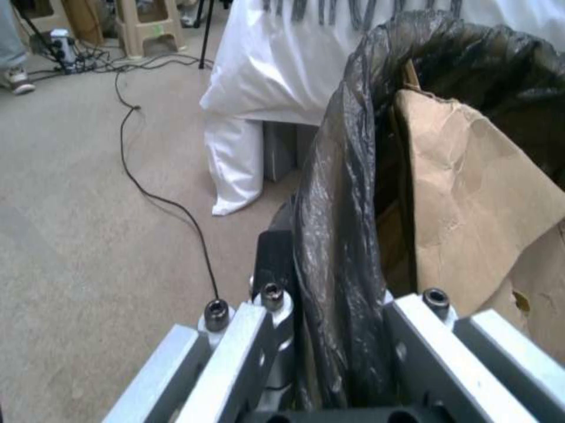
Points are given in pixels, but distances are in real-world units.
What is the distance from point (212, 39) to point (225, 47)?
5.035 ft

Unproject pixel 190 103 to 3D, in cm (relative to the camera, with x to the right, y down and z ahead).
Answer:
(-45.0, -41.0, 139.5)

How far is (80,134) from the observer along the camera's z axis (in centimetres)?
117.5

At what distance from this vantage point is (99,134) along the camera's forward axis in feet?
3.844

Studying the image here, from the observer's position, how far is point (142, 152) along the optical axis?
1.091m

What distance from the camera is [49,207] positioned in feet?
2.864

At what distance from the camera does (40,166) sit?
1014mm

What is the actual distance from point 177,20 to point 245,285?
1759 mm

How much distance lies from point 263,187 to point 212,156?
0.184 m

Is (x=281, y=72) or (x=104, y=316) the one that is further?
(x=281, y=72)

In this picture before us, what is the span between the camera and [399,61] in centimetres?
15.1

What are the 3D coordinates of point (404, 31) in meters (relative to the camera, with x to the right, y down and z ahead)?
(0.064, -0.073, 0.150)

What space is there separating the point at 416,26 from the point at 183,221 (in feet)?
2.582

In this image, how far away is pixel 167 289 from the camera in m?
0.685

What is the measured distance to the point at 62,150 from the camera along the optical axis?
108.2 centimetres

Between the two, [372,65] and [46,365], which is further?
[46,365]

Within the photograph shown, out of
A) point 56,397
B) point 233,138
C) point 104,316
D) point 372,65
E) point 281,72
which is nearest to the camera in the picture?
point 372,65

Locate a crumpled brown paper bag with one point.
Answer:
[482, 194]

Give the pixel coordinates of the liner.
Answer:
[335, 235]
